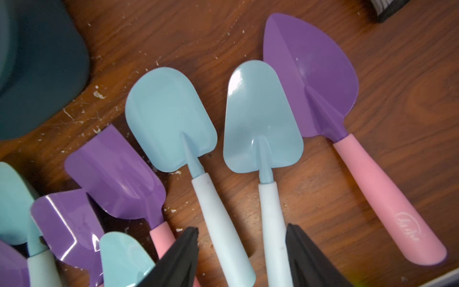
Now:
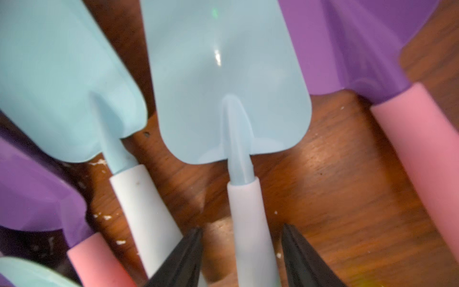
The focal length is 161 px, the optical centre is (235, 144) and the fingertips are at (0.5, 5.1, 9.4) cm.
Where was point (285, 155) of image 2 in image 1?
[290, 169]
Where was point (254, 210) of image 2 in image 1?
[274, 199]
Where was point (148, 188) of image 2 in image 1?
[212, 186]
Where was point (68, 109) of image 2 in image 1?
[169, 141]
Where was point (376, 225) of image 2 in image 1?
[345, 213]
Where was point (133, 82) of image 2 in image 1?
[212, 125]
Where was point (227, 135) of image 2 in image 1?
[259, 156]
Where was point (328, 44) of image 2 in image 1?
[309, 113]
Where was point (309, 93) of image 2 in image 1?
[301, 136]
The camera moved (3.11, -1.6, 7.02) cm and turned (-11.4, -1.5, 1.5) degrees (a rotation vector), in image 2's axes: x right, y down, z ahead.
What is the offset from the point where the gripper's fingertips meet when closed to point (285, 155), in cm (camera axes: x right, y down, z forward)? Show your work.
Same point in image 1: (290, 169)
Lens distortion: small
Without the rotation = (290, 169) rotated by (11.4, 1.5, -1.5) degrees = (294, 135)
Disparity in y = 135 - 155 = -20 px
Pixels from centre = 135 - 144 = -9 px
Depth = (focal length * move down - pixels from centre * move ahead) / disparity = (161 * (-1.6) - (-9) * 7.02) / (-20) = (-257.6 - (-63.18)) / (-20) = -194.42 / (-20) = 9.7 cm
Right of the camera = (x - centre x) * depth / focal length = (285 - 235) * 9.7 / 161 = 3.0 cm
Down from the camera = (y - centre y) * depth / focal length = (155 - 144) * 9.7 / 161 = 0.7 cm
Offset = (right, down, depth) - fingertips = (3.0, 0.7, 9.7) - (0.5, 5.1, 9.4) = (2.5, -4.4, 0.3) cm
Between the fingers? no
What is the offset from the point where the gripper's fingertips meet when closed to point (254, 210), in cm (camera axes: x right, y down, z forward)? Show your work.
Same point in image 1: (274, 199)
Lens distortion: small
Without the rotation = (274, 199) rotated by (11.4, 1.5, -1.5) degrees = (278, 164)
Disparity in y = 164 - 210 = -46 px
Pixels from centre = 164 - 144 = 20 px
Depth = (focal length * move down - pixels from centre * move ahead) / disparity = (161 * (-1.6) - 20 * 7.02) / (-46) = (-257.6 - 140.4) / (-46) = -398 / (-46) = 8.7 cm
Right of the camera: about 1.0 cm
Down from the camera: about 3.3 cm
Offset = (right, down, depth) - fingertips = (1.0, 3.3, 8.7) - (0.5, 5.1, 9.4) = (0.5, -1.8, -0.7) cm
Between the fingers? no
